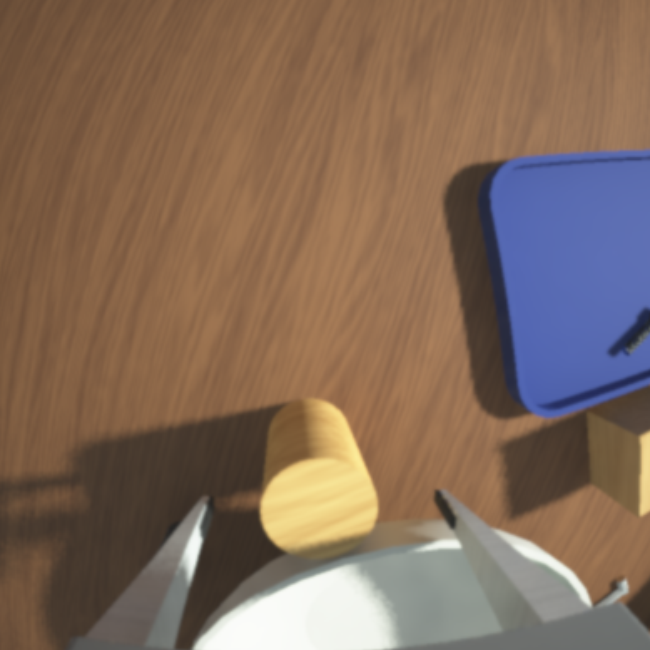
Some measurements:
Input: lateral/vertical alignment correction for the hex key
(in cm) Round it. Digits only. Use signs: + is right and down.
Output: (+19, +12)
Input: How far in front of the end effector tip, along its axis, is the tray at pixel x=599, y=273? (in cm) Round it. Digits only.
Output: 5
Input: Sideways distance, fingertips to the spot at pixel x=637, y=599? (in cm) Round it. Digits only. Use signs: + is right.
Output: +22
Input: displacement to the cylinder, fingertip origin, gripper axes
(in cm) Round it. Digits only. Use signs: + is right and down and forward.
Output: (+0, -2, -2)
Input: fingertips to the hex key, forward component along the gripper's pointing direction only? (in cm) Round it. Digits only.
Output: 4
